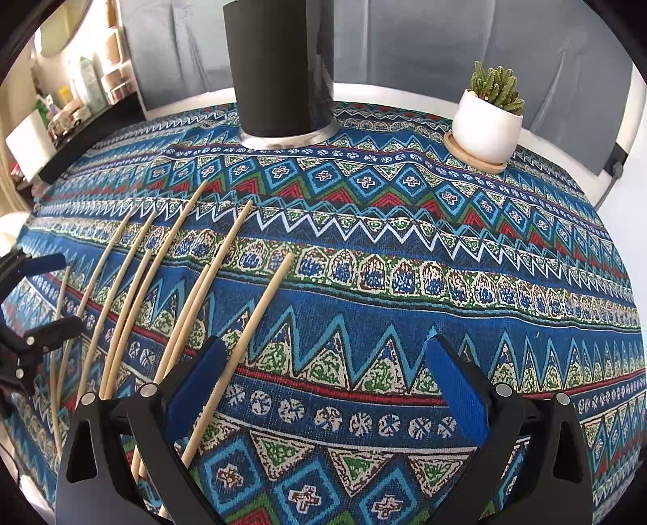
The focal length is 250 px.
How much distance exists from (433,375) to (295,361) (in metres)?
0.065

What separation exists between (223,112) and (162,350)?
350 mm

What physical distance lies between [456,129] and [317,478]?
12.40 inches

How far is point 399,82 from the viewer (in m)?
0.335

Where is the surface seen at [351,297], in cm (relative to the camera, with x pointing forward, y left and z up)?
(13.2, -1.5, -1.5)

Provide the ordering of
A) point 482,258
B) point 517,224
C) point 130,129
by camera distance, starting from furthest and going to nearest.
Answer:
point 130,129
point 517,224
point 482,258

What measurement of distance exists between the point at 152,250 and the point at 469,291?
218mm

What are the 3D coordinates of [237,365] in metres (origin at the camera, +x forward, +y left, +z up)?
(0.112, 0.042, -0.047)

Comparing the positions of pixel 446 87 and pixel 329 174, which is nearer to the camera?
pixel 329 174

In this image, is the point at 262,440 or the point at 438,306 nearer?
the point at 262,440

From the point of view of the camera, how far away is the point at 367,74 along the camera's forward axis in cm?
33.7

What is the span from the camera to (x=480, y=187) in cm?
19.2

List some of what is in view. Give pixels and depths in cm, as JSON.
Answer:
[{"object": "patterned desk", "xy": [404, 282], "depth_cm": 13.7}]

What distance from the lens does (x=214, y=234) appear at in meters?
0.160

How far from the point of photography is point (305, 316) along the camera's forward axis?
0.415 feet

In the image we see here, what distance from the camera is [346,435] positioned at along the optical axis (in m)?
0.093

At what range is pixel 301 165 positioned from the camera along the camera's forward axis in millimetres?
203

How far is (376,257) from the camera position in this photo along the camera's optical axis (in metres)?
0.147
